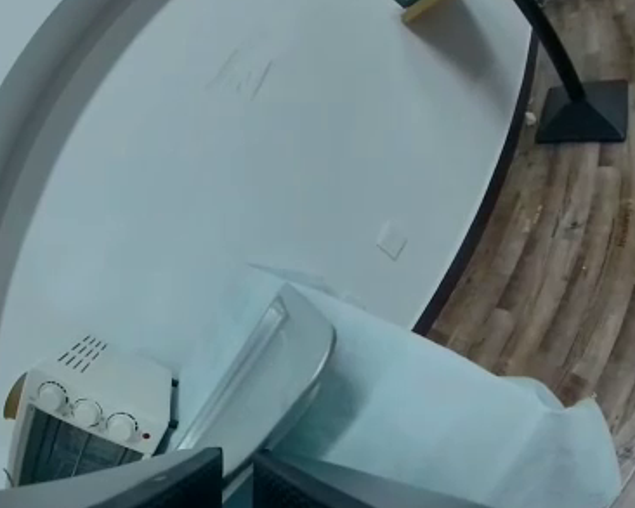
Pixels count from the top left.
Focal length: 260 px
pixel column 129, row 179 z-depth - 53.2 cm
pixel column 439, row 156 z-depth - 97.9 cm
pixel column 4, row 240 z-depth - 36.9 cm
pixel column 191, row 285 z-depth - 60.6 cm
